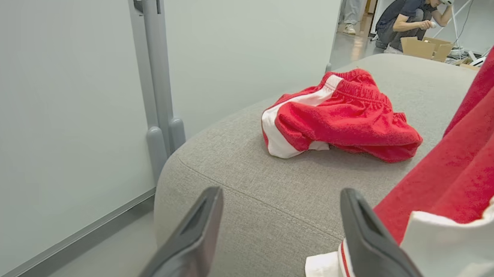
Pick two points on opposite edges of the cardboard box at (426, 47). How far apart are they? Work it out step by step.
Physical size ~ 34.9 cm
Opposite edges: (401, 42), (449, 52)
Size in pixels = sqrt((449 - 401)**2 + (52 - 42)**2) = 49 px
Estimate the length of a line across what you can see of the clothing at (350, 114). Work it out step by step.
Physical size ~ 18.5 cm
Opposite edges: (264, 111), (405, 116)
Size in pixels = sqrt((405 - 264)**2 + (116 - 111)**2) = 141 px
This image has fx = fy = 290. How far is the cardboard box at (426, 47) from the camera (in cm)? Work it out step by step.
Distance = focal length * physical size / size in pixels = 290 * 34.9 / 49 = 206.6 cm
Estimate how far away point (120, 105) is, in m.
0.57
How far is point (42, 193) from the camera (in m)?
0.50
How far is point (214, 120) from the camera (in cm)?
84.0
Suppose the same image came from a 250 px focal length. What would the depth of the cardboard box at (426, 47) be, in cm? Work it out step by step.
Distance = focal length * physical size / size in pixels = 250 * 34.9 / 49 = 178.1 cm
